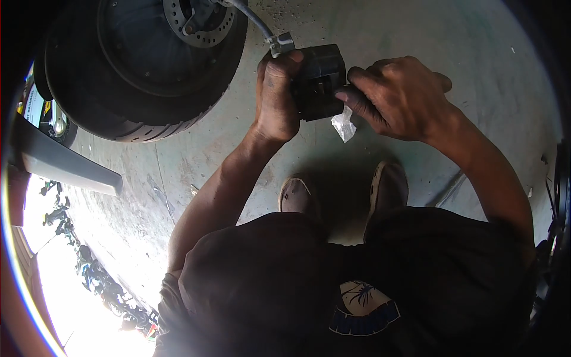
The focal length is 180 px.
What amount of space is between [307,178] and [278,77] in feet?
1.128

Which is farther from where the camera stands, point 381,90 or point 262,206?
point 262,206

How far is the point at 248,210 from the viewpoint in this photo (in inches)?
21.97

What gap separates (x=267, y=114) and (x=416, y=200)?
1.549 feet

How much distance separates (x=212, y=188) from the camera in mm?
203

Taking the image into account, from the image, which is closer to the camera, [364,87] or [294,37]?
[364,87]

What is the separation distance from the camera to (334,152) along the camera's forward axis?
443 mm

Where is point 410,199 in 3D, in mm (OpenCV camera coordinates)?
(337, 41, 426)

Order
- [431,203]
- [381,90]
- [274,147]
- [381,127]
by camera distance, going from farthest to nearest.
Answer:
[431,203], [274,147], [381,127], [381,90]

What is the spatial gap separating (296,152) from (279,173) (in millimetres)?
73

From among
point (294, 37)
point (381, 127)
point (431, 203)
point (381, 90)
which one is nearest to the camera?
point (381, 90)

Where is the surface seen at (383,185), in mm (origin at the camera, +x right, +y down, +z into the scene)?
(225, 2, 396)

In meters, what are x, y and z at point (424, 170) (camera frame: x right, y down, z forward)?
(0.368, -0.036, 0.396)

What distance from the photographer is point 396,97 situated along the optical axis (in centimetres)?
12.3

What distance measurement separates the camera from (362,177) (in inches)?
17.44

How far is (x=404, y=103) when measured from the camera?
4.91 inches

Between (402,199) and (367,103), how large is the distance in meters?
0.338

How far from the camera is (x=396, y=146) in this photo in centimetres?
39.4

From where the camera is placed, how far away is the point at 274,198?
1.745 ft

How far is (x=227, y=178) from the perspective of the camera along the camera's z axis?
19.7cm

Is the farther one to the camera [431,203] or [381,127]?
[431,203]

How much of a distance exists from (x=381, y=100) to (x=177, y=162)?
62.9 centimetres

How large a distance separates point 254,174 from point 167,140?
0.506 metres
